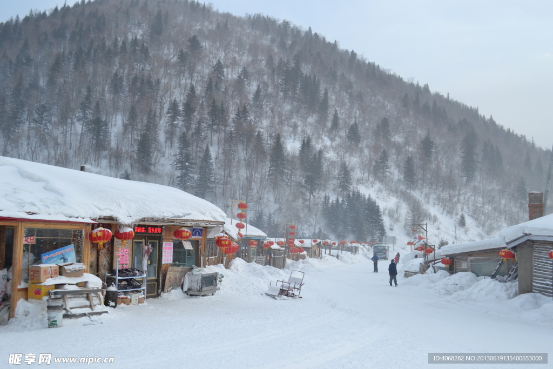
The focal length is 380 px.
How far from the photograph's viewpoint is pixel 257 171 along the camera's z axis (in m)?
74.9

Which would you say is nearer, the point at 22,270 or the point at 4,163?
the point at 22,270

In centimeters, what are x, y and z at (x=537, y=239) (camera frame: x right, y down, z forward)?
(924, 193, 1350)

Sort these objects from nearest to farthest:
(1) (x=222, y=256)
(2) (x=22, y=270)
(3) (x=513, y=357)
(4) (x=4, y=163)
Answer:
(3) (x=513, y=357) < (2) (x=22, y=270) < (4) (x=4, y=163) < (1) (x=222, y=256)

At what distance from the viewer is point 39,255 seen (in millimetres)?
10383

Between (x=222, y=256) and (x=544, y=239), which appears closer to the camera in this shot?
(x=544, y=239)

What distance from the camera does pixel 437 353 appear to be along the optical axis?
27.3 feet

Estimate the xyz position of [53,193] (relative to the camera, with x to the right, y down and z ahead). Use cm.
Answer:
(-654, 25, 1115)

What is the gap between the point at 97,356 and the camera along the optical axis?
712 cm

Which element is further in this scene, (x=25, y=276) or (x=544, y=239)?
(x=544, y=239)

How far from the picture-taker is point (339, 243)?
195ft

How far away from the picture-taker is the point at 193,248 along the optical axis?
16.5 metres

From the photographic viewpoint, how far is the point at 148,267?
574 inches

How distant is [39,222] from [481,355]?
37.2ft

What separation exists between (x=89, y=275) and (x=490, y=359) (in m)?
10.4

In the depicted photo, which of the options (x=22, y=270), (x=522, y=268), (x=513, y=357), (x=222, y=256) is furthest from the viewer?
(x=222, y=256)

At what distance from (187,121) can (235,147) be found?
439 inches

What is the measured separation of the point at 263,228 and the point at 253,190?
1051 centimetres

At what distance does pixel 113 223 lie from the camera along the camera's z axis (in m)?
12.7

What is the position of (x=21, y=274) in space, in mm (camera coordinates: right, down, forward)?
(-6702, 2374, 10016)

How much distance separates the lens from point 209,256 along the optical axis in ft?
73.8

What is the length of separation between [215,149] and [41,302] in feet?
225

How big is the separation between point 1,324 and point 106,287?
2.92 metres
